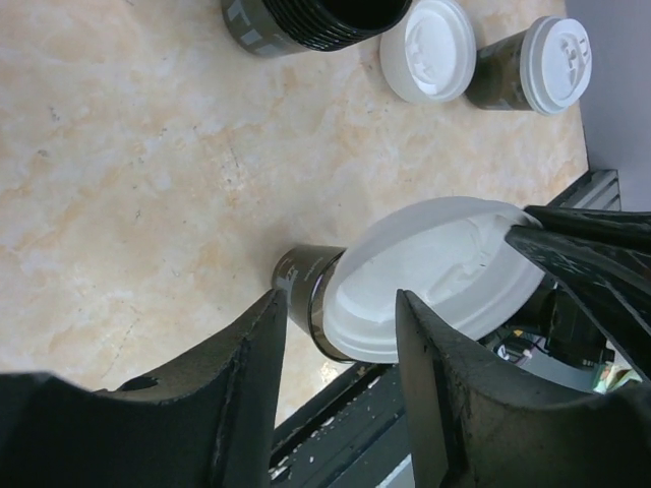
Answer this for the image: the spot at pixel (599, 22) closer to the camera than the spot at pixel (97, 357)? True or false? false
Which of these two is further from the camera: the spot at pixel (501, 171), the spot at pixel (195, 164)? spot at pixel (501, 171)
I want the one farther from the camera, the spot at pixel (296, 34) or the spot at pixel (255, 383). spot at pixel (296, 34)
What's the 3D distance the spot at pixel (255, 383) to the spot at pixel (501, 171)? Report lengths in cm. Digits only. 51.1
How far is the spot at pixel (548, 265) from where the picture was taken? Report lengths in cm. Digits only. 15.9
